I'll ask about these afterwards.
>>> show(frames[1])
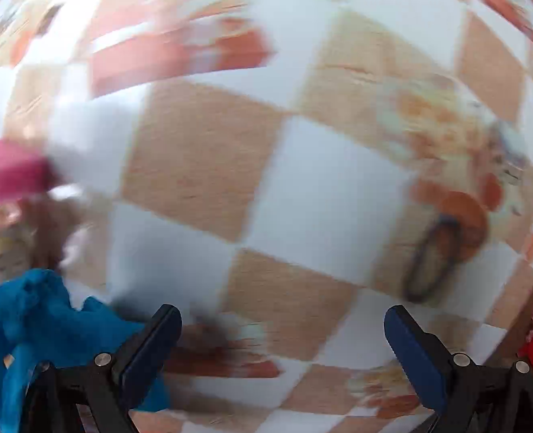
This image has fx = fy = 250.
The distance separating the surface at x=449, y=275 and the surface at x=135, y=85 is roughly 20 centimetres.
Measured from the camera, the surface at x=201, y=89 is 10 centimetres away.
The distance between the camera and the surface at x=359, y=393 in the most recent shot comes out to 15 centimetres.
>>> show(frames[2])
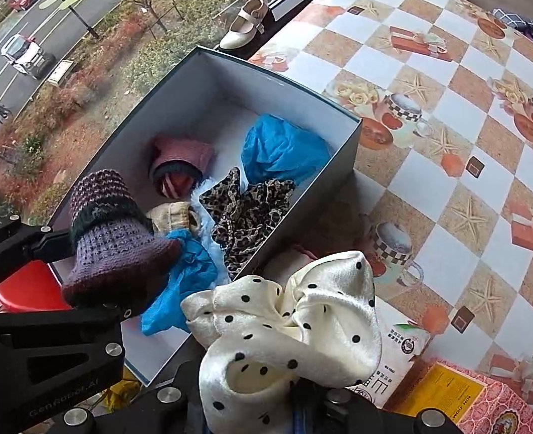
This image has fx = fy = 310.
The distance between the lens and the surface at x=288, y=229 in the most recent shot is 25 centimetres.
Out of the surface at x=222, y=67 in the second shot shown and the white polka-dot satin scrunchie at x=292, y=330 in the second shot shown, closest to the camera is the white polka-dot satin scrunchie at x=292, y=330 in the second shot shown.
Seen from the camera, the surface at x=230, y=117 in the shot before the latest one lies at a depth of 10 centimetres.
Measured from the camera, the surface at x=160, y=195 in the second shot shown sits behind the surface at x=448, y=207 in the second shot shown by 7 centimetres.
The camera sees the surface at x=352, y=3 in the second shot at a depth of 42 centimetres.
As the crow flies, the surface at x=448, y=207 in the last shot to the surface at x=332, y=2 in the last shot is 38 centimetres.
